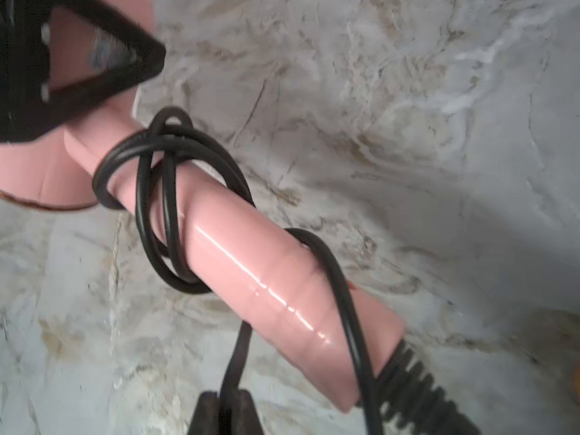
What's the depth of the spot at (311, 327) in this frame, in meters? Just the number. 0.119
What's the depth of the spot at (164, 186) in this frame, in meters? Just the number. 0.130
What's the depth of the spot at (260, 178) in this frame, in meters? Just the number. 0.307
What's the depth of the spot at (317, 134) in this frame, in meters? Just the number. 0.311
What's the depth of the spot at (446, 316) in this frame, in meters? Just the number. 0.250
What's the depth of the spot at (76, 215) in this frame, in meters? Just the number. 0.332
